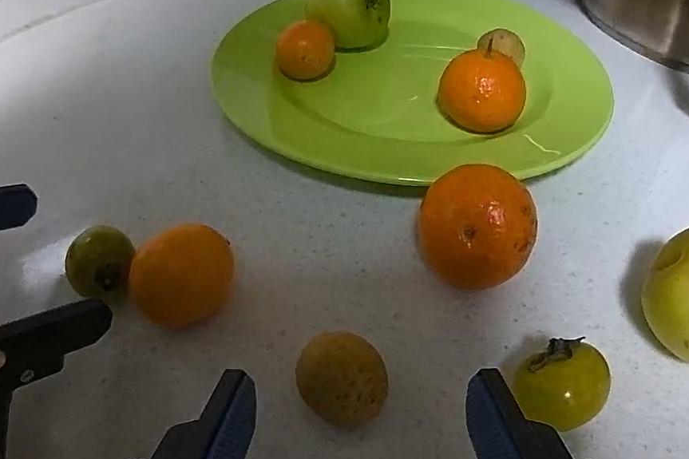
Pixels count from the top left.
**Question:** relative to the camera, is the brown speckled fruit seen at 342,380 farther or closer than the lime green plate seen at 369,120?
**Answer:** closer

**Question:** Assuming the brown speckled fruit seen at 342,380 stays put, should the lime green plate seen at 369,120 be carried down or up in the picture to reach it?
**Answer:** down

**Question:** Is the brown speckled fruit seen at 342,380 narrow enough for gripper fingers that max out at 4 cm? (Y/N)
**Answer:** Y

